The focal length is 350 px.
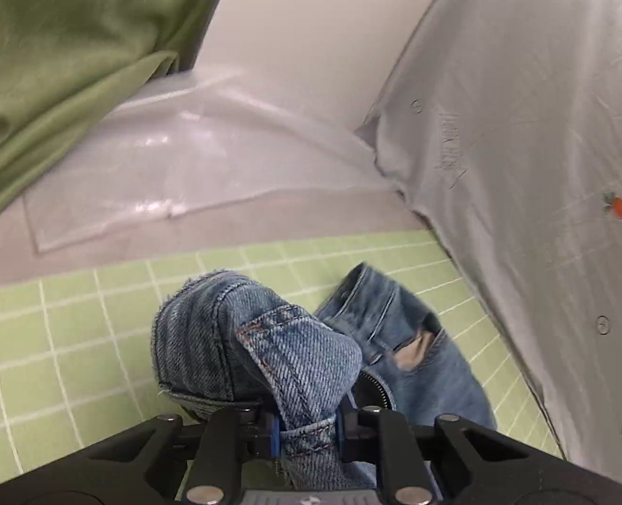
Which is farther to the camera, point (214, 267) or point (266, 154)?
point (266, 154)

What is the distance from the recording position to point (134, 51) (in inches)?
15.60

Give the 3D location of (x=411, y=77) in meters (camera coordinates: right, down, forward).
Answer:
(0.197, -0.357, 0.628)

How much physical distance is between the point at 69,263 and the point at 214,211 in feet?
0.529

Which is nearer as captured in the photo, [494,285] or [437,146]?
[494,285]

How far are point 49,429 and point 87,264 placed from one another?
13.4cm

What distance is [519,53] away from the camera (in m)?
0.461

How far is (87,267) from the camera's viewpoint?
240mm

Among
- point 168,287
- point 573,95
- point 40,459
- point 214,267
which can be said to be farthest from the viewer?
point 573,95

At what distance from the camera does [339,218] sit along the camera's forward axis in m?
0.474

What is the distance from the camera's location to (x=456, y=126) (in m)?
0.586

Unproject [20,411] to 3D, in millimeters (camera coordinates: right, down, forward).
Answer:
(-183, 90, 147)

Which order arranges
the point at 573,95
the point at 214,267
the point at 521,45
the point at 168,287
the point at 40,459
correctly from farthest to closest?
the point at 521,45, the point at 573,95, the point at 214,267, the point at 168,287, the point at 40,459

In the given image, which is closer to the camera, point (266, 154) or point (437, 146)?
point (266, 154)

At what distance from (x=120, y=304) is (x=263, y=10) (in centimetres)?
43.3

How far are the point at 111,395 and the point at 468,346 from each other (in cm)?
43.6

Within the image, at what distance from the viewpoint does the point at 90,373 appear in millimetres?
190

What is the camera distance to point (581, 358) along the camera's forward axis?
0.427m

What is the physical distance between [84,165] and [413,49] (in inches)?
23.92

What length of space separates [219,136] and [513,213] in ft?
1.546

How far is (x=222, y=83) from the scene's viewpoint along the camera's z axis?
0.440 m

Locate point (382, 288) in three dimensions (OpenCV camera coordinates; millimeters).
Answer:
(70, 34, 338)

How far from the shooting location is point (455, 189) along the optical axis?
601 millimetres
